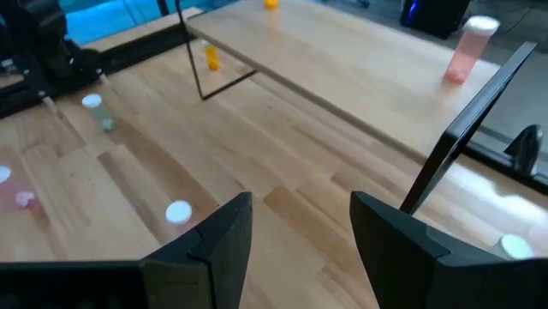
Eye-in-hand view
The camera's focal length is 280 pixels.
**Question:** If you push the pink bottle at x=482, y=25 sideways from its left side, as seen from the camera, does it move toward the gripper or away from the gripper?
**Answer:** away from the gripper

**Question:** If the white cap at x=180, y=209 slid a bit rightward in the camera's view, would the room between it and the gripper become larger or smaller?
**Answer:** smaller

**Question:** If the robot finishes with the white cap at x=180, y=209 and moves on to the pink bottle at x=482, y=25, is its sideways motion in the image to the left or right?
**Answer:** right

